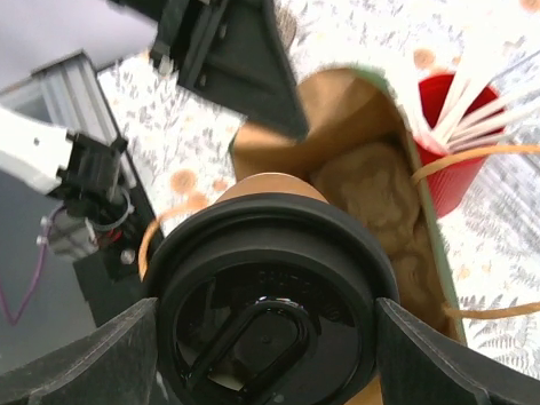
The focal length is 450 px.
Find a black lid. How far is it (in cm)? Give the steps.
Location: (267, 283)
Opposite edges: (158, 331), (395, 290)
Span in the image = √((395 - 158)² + (331 - 290)²) = 241 px
Actual span ≈ 7.6 cm
Depth = focal length × actual span / span in the image = 450 × 7.6 / 241 = 14.2 cm
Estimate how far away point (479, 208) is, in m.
0.588
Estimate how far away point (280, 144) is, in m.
0.294
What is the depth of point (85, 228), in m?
0.642
